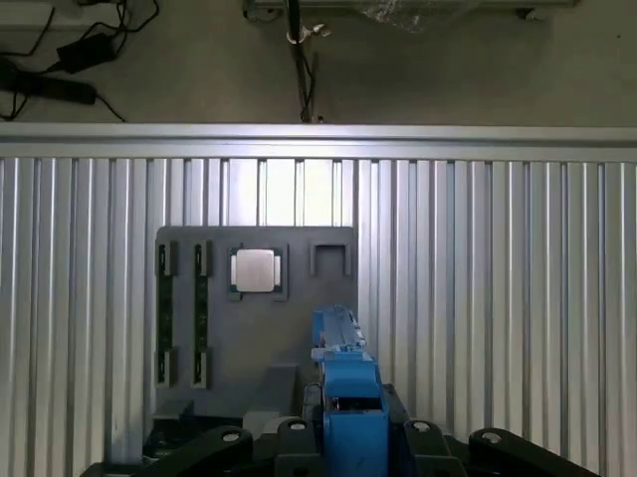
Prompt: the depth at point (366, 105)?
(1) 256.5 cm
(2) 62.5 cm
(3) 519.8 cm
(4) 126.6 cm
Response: (4)

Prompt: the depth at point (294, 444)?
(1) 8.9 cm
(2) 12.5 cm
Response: (1)

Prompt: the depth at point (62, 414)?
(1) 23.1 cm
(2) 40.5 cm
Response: (2)

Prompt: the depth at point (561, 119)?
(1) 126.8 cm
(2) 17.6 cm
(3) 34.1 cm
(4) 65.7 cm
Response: (1)

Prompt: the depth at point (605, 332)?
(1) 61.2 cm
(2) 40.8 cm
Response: (2)

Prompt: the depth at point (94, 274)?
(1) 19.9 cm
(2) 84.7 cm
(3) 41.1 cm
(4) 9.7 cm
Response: (3)

